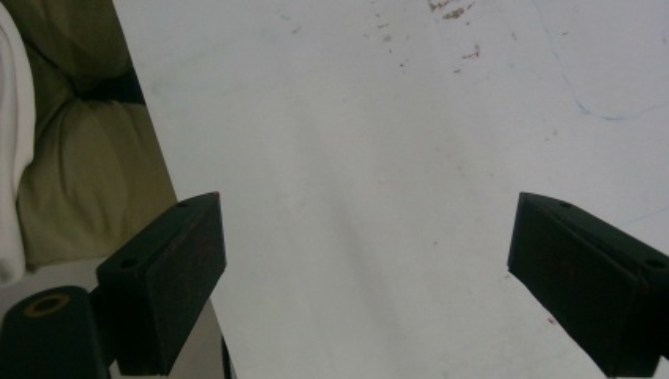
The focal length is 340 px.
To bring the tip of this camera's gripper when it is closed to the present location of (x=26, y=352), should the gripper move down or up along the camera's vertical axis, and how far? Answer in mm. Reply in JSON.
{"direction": "down", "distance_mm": 17}

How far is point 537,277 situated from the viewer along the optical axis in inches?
3.48

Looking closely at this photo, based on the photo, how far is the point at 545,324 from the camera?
0.242m

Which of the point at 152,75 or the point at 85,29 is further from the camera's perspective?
the point at 85,29

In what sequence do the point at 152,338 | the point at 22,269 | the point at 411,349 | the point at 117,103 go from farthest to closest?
1. the point at 117,103
2. the point at 22,269
3. the point at 411,349
4. the point at 152,338

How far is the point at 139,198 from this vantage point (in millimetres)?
357

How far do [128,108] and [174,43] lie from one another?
170 mm

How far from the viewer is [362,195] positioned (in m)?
0.248

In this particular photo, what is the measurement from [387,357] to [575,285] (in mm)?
192

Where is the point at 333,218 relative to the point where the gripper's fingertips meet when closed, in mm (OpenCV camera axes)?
(-9, 15, 135)

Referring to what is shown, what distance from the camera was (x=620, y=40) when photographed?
0.842ft

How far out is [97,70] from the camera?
418mm

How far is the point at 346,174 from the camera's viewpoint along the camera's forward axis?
0.249m

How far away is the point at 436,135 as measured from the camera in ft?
0.824

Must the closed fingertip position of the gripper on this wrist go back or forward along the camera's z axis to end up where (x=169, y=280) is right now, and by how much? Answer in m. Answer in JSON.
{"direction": "back", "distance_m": 0.044}

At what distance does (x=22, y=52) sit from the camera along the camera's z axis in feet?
1.017

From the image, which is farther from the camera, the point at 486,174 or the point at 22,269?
the point at 22,269

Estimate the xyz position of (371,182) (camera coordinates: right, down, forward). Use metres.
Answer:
(0.027, -0.005, 0.249)

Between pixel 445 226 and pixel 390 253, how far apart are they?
0.145ft

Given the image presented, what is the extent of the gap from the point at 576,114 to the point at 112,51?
19.42 inches

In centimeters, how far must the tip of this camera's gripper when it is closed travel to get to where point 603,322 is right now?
6.6

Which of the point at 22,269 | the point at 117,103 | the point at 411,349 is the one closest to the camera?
the point at 411,349

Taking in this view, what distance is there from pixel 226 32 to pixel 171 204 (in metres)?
0.197

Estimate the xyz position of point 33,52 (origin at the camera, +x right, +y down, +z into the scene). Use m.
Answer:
(-0.321, -0.146, 0.365)

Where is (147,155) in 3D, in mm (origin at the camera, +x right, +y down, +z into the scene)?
(-196, -35, 361)

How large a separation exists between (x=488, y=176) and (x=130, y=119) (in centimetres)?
36.3
